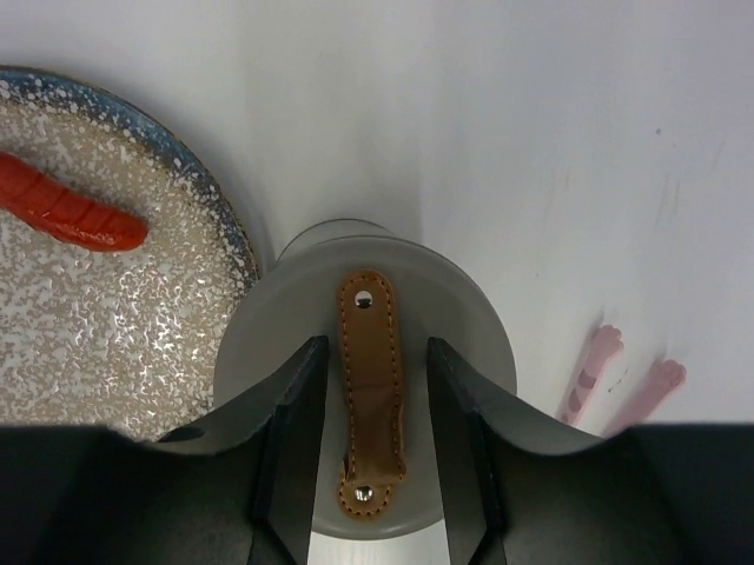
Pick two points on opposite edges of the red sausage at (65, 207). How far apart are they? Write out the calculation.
Actual size ≈ 2.7 cm
Edge pixels: (52, 235), (74, 192)
Apparent size = √((74 − 52)² + (235 − 192)²) = 48 px
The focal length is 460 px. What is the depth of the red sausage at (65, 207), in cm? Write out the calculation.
Depth = focal length × actual size / apparent size = 460 × 2.7 / 48 = 25.9 cm
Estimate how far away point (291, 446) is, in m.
0.086
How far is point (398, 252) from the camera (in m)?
0.154
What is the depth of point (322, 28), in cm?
28.2
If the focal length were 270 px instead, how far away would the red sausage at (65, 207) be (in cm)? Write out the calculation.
Depth = focal length × actual size / apparent size = 270 × 2.7 / 48 = 15.2 cm
